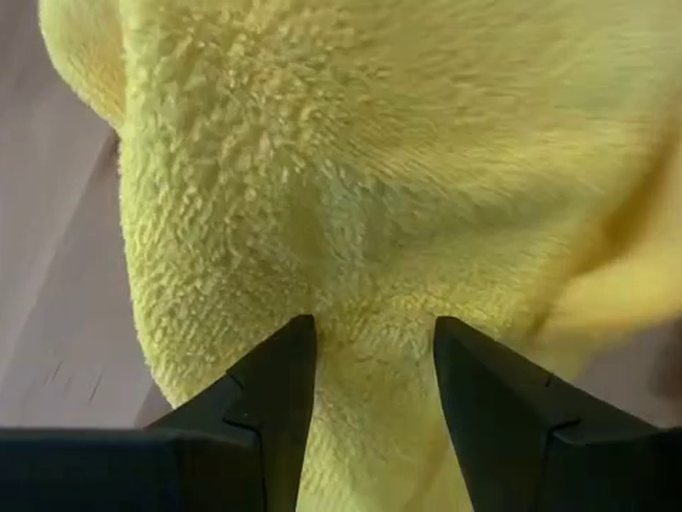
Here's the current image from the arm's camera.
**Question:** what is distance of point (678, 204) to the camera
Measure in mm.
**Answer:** 110 millimetres

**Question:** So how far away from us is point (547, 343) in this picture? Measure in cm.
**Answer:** 11.9 centimetres

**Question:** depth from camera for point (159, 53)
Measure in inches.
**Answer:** 3.5 inches

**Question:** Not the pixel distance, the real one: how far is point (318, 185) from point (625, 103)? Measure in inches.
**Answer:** 3.1 inches

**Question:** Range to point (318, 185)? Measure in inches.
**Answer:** 4.1 inches

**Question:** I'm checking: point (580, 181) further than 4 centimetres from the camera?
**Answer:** yes

